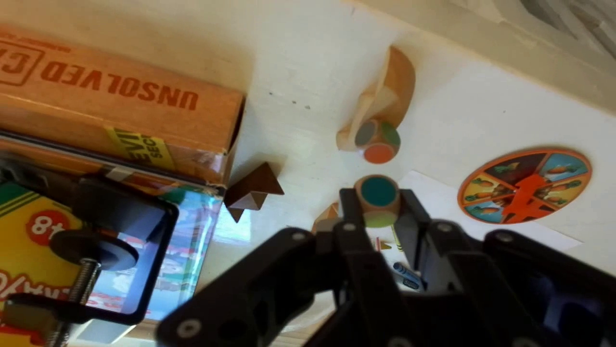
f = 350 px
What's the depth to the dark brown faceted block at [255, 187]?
0.267 meters
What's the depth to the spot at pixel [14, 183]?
0.198 meters
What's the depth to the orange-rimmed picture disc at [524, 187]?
0.264 meters
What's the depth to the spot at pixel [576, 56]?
0.314 meters
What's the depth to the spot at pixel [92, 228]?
0.219 meters
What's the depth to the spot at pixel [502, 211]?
0.289 meters
